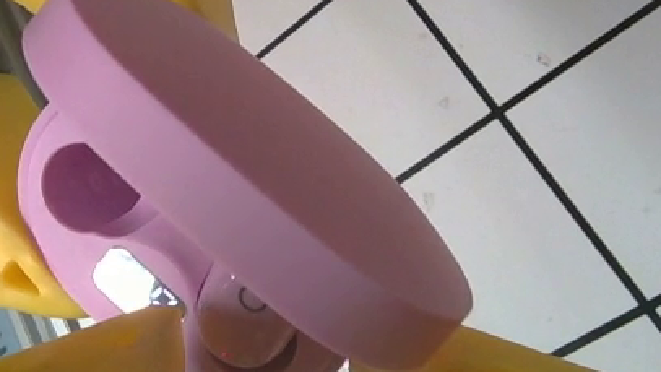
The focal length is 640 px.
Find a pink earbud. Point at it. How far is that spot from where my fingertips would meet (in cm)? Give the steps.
Where the fingertips would meet: at (267, 336), depth ≈ 9.3 cm
Pink earbud: at (244, 332), depth ≈ 9.4 cm
Ahead = object depth - fingertip depth = 9.4 - 9.3 = 0.1 cm
Right of the fingertips ≈ -0.3 cm
Down from the fingertips ≈ 0.0 cm
Total distance = √(ahead² + right² + down²) = √(0.1² + (-0.3)² + 0.0²) = 0.3 cm
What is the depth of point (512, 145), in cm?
29.3
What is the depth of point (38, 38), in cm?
6.4
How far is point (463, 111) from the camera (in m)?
0.305
